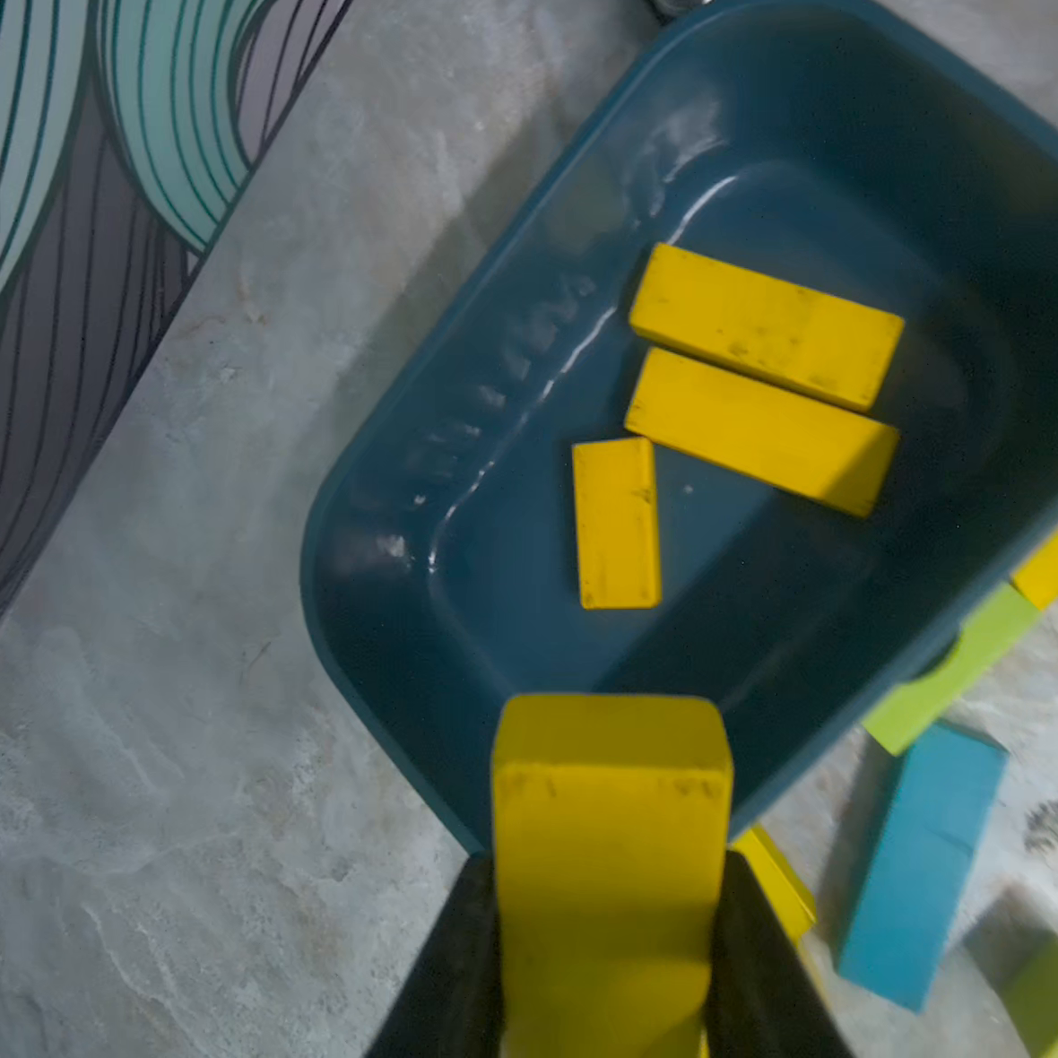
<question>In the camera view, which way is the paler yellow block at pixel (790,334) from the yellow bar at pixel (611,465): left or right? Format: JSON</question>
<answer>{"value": "right"}</answer>
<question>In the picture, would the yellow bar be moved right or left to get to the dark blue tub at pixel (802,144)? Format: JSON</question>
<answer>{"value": "right"}</answer>
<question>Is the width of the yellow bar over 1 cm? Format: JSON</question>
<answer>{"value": true}</answer>
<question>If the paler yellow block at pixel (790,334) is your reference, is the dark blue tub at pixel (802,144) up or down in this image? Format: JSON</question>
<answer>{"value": "up"}</answer>
